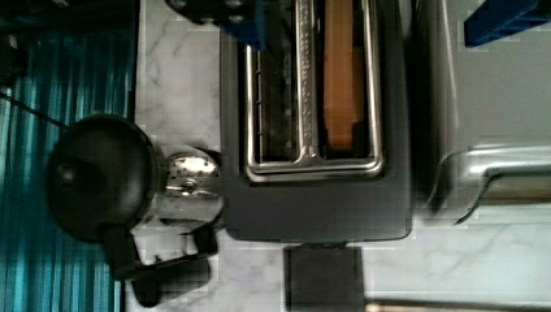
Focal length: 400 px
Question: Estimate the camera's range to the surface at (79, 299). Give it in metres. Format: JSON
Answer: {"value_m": 0.514}

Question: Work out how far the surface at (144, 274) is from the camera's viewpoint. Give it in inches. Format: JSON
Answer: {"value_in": 12.0}

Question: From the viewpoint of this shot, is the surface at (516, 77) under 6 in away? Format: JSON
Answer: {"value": false}

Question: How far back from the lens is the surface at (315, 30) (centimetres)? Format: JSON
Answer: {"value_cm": 29.5}

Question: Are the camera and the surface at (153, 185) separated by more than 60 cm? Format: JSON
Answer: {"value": false}

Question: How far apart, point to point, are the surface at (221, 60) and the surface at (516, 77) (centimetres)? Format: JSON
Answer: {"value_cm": 19.8}

